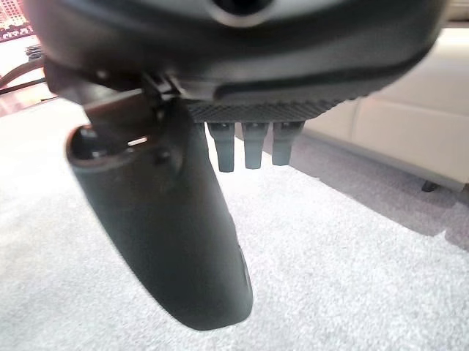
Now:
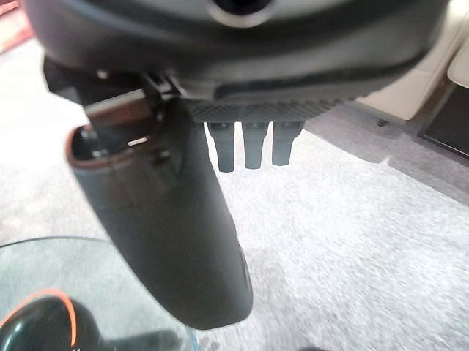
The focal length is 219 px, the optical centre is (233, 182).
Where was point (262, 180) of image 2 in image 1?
[274, 240]
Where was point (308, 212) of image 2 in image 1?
[337, 295]
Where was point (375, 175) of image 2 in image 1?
[431, 252]
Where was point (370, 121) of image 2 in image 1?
[412, 184]
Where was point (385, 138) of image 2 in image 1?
[436, 206]
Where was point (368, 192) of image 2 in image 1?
[425, 276]
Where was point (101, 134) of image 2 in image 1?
on the gripper
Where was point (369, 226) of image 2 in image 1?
[436, 331]
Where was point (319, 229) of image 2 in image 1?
[357, 326]
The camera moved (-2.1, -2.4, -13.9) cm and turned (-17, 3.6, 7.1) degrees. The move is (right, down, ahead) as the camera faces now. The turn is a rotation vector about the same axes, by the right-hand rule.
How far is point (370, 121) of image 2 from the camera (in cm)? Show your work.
Match in image 1: (412, 184)
Lens distortion: small
Corrected for the turn = (412, 184) rotated by (17, -3.6, -7.1) degrees = (394, 97)
Disparity in x = 394 - 370 = 24 px
Pixels from centre = 394 - 233 = 161 px
Depth = (focal length * move right - pixels from centre * move ahead) / disparity = (219 * (-2.1) - 161 * (-13.9)) / 24 = (-459.9 - (-2237.9)) / 24 = 1778 / 24 = 74.1 cm
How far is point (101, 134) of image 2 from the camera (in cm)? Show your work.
Match in image 1: it moves with the camera, so can't triangulate
Depth ~ 6.0 cm
